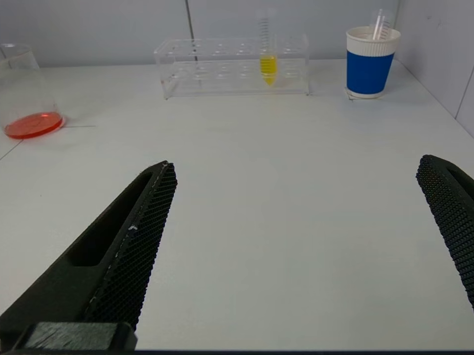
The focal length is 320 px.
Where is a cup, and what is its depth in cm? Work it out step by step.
Position in the image: (369, 52)
Endpoints: (373, 39), (373, 97)
Apparent span = 97 - 39 = 58 px
True span: about 8.7 cm
Distance from the camera = focal length * true span / apparent span = 320 * 8.7 / 58 = 48.0 cm
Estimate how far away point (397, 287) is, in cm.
23.6
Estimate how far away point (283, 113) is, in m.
0.465
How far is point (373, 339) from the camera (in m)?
0.206
